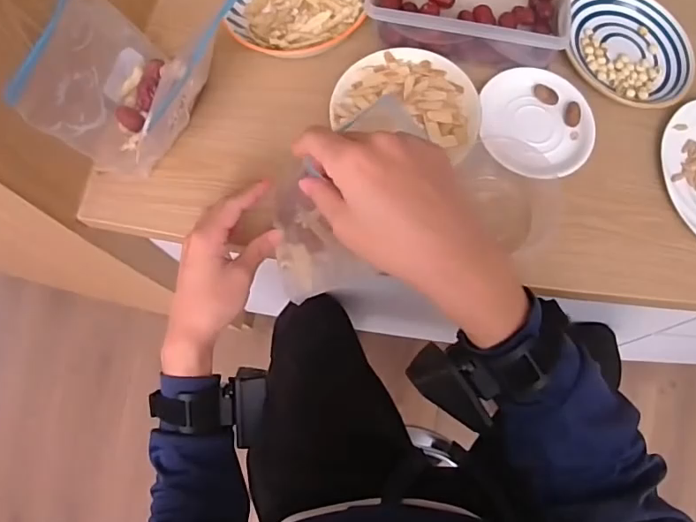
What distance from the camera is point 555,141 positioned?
0.528m

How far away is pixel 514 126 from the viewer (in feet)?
1.758

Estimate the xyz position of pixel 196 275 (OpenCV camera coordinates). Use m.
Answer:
(-0.125, 0.013, 0.438)

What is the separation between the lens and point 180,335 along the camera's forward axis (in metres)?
0.429

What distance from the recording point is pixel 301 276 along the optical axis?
0.517 meters

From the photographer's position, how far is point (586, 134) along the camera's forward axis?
519 millimetres

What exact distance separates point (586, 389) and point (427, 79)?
0.355m

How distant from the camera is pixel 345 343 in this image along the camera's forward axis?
2.673ft

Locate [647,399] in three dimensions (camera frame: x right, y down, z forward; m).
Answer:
(0.734, 0.356, 1.158)

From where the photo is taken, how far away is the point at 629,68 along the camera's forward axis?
20.98 inches

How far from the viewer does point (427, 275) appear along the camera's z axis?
309mm

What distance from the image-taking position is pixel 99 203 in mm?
561

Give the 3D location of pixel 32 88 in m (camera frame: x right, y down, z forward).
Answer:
(-0.299, -0.158, 0.433)
